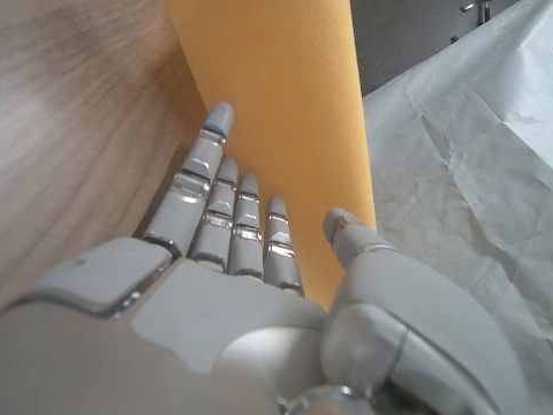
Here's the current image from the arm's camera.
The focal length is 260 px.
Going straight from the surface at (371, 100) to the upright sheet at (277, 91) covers 87 centimetres.
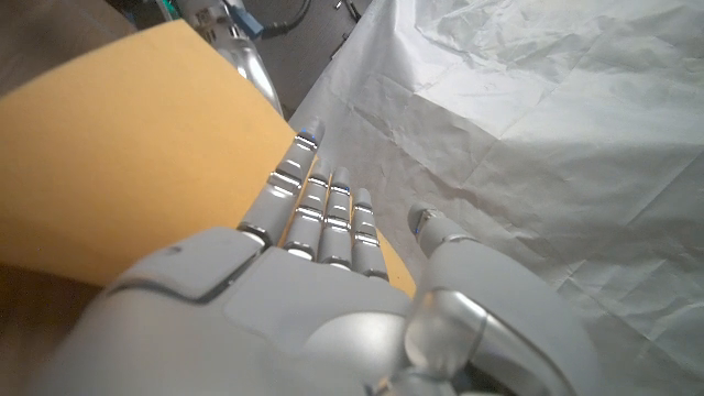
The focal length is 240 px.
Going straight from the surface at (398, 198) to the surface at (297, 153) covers 50 centimetres.
